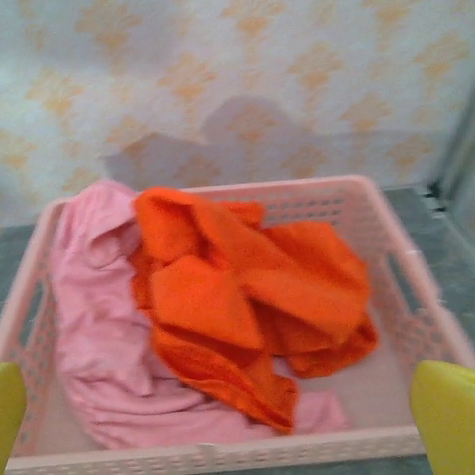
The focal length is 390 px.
Which side edge, right or left, would the basket at pixel (310, 198) leave the frame through if it took the shortest horizontal path out?
(1) left (2) right
(2) right
If you swept your gaze across the photo from one side edge to the other, which edge, left or right, should you start from to reach the basket at pixel (310, 198) as early as possible?
(1) left (2) right
(2) right
